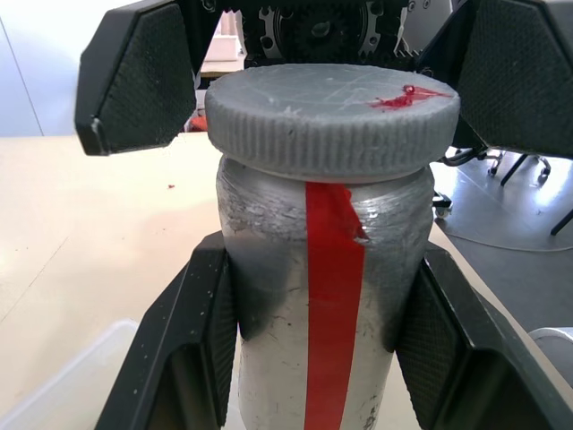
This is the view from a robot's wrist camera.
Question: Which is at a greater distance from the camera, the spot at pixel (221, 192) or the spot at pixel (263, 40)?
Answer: the spot at pixel (263, 40)

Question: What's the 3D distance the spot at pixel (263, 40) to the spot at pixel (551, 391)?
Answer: 119 mm

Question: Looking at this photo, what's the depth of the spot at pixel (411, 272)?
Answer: 69 mm

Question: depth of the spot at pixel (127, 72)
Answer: 63 mm

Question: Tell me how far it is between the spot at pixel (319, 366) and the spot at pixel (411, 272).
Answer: 28 mm

